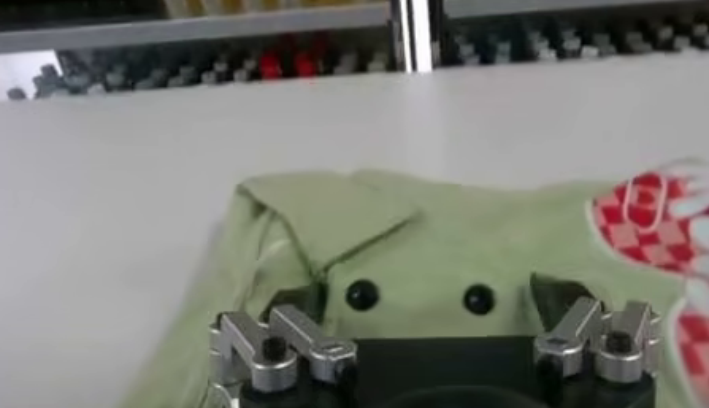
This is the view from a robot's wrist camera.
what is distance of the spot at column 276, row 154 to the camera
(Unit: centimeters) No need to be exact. About 39cm from the camera.
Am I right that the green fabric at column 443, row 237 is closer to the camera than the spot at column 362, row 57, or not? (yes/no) yes
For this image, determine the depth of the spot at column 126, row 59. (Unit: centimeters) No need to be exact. 129cm, roughly.
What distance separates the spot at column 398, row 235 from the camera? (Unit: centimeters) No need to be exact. That's 27cm.
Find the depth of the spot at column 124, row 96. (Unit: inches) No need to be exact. It's roughly 20in from the lens.
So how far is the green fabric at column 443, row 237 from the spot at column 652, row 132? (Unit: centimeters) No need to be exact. Approximately 19cm.
